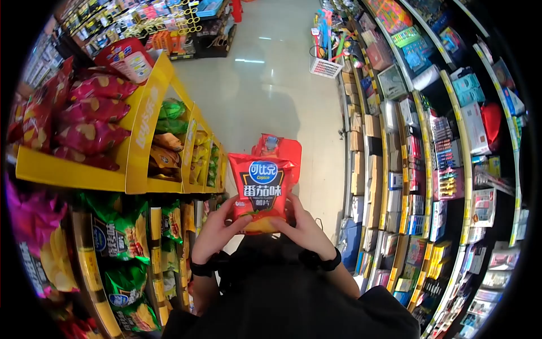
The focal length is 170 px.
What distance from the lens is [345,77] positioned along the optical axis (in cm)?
168.5

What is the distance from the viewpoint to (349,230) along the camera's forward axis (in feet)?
4.478

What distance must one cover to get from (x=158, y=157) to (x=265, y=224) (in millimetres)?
375

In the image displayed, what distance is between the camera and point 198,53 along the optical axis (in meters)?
1.623

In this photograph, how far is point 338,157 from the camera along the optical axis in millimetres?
1681

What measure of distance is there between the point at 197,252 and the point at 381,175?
4.605 ft

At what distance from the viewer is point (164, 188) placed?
1.443 ft

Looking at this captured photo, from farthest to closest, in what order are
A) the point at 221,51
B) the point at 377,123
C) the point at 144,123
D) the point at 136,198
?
the point at 221,51, the point at 377,123, the point at 136,198, the point at 144,123

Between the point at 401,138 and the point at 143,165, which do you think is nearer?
the point at 143,165

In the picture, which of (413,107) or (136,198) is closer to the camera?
(136,198)

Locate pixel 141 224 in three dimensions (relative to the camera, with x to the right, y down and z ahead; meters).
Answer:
(-0.289, 0.132, 0.296)

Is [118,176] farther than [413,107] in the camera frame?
No

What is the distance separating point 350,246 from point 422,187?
0.846 m

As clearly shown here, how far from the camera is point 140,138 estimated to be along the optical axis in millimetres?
299

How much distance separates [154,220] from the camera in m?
0.367

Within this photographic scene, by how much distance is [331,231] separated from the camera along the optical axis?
1584 mm

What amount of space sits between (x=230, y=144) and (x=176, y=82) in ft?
3.998

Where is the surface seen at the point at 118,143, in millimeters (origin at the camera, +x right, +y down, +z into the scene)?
(-371, -55, 303)

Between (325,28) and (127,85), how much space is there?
203.0cm

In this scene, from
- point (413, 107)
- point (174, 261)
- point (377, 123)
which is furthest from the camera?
point (377, 123)

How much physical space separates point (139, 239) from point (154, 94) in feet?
1.102

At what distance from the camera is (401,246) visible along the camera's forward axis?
30.19 inches

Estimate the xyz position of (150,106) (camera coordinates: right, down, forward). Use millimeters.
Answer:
(-279, -140, 320)
